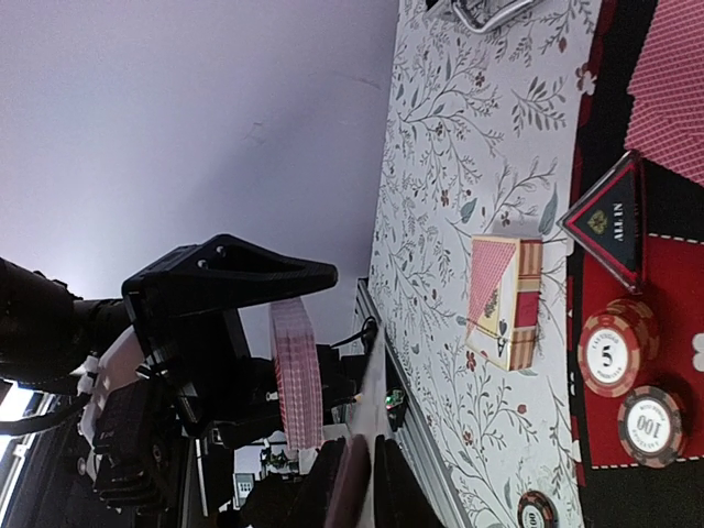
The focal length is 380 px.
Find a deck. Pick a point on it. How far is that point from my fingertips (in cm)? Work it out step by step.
Where the fingertips would meet: pixel (358, 454), depth ≈ 9.3 cm
Deck: pixel (295, 374), depth ≈ 14.0 cm
Ahead = object depth − fingertip depth = 14.0 − 9.3 = 4.7 cm
Right of the fingertips ≈ -2.4 cm
Down from the fingertips ≈ -0.9 cm
Total distance = √(ahead² + right² + down²) = √(4.7² + (-2.4)² + (-0.9)²) = 5.4 cm
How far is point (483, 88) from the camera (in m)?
0.285
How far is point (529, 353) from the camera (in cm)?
23.4
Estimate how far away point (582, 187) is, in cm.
18.7
